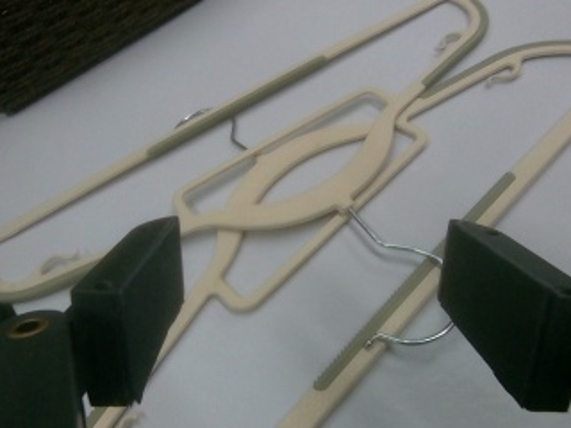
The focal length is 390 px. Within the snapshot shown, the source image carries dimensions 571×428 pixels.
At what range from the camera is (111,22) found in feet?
1.14

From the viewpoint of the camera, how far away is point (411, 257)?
0.635 feet

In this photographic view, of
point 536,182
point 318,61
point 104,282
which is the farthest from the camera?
point 318,61

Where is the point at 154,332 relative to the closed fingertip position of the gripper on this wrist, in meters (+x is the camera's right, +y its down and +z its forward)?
(-0.033, 0.018, -0.034)

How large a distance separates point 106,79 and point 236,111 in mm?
143

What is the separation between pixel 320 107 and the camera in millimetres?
270

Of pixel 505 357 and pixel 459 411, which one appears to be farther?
pixel 459 411

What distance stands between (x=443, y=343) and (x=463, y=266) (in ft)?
0.30

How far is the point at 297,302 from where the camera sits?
0.19m

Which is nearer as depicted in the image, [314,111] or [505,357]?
[505,357]

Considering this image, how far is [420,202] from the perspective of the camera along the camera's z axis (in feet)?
0.69

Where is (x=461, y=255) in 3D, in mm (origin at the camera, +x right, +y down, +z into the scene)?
(42, 10, 93)

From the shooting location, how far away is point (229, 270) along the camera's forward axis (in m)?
0.20

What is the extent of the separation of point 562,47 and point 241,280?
0.26 m

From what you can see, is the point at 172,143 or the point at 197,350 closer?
the point at 197,350

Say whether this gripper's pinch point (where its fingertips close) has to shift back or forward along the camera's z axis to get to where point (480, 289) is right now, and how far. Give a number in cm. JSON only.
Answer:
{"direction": "back", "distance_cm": 2.6}

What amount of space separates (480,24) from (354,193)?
0.621ft

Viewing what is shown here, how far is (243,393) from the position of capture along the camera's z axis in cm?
16.8

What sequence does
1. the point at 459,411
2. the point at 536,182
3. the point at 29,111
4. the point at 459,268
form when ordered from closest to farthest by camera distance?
1. the point at 459,268
2. the point at 459,411
3. the point at 536,182
4. the point at 29,111

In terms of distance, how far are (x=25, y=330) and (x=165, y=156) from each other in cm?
21.5

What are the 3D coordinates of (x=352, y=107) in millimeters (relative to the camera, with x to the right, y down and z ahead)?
(45, -72, 266)

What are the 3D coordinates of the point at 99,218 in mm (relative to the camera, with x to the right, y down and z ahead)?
(-118, 3, 242)

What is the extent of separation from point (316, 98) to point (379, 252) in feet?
0.43

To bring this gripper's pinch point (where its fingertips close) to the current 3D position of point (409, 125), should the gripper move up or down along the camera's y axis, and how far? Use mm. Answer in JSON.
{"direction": "up", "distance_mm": 62}

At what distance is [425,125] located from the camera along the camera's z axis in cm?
24.5

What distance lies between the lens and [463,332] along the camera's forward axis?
9.3 cm

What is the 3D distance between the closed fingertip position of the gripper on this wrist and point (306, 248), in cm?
9.2
